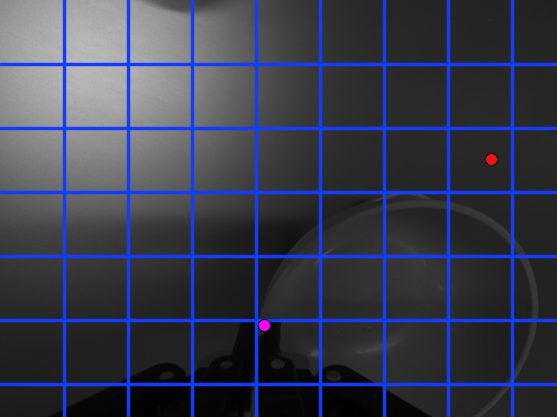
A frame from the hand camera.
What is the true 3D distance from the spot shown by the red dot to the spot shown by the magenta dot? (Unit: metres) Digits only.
0.425
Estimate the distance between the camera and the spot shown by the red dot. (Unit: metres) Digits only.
0.441
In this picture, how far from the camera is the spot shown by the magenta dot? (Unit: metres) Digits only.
0.147
